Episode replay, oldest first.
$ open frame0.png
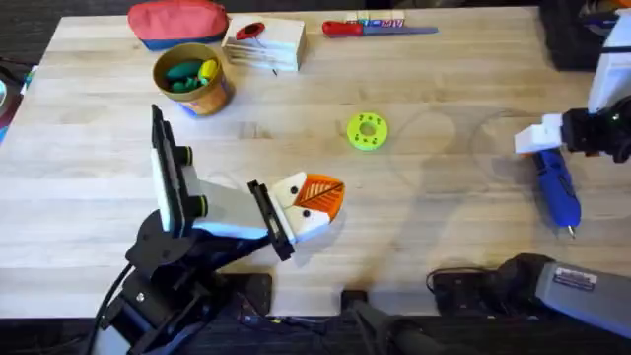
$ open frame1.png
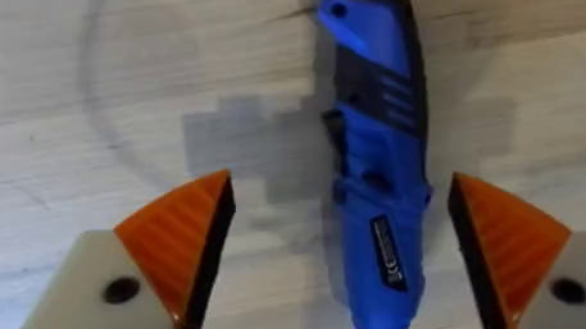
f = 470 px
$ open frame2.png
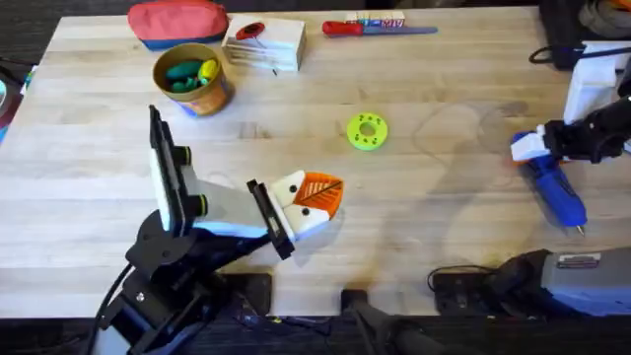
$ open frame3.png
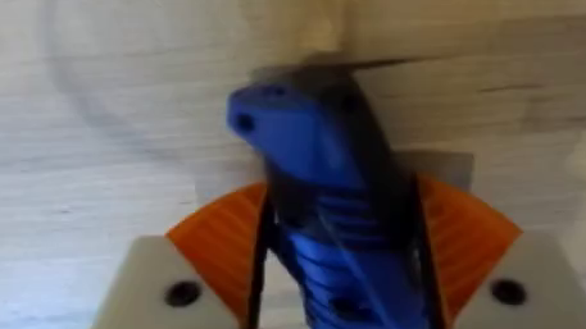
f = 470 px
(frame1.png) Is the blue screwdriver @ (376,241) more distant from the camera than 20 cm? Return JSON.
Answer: {"answer": true}
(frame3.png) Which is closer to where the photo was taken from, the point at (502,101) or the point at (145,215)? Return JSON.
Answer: {"answer": "point at (502,101)"}
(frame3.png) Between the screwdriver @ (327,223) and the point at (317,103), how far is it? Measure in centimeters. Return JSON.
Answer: {"answer_cm": 4.7}
